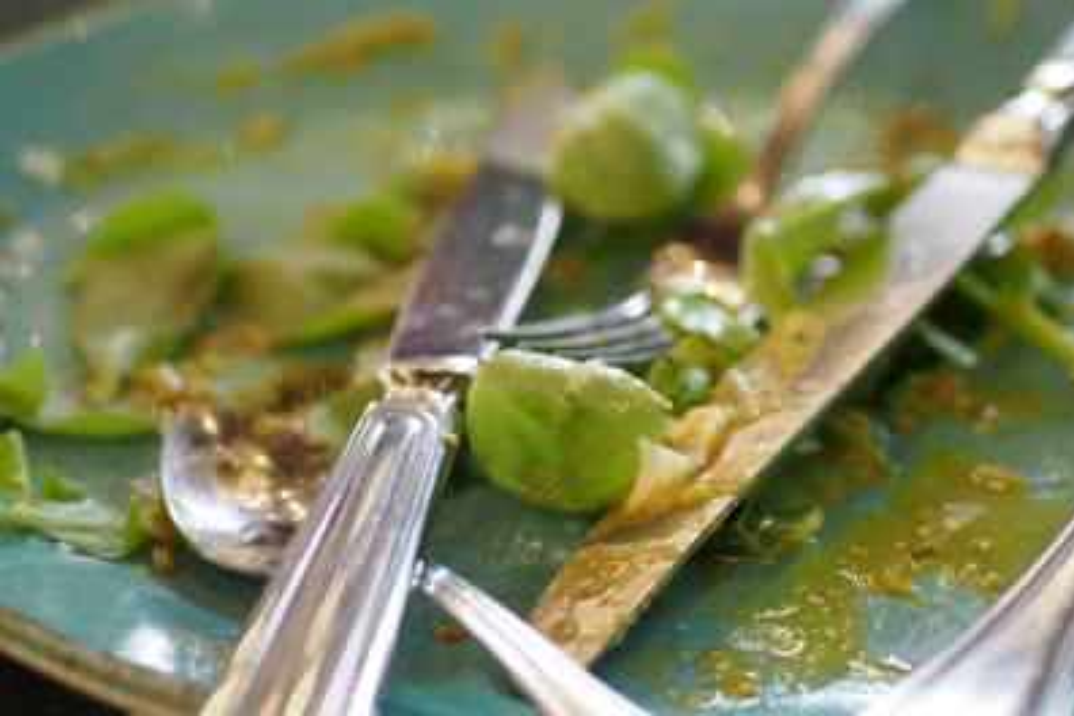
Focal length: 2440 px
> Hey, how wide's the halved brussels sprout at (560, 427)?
20 mm
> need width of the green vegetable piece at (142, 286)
21 mm
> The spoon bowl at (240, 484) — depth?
336 mm
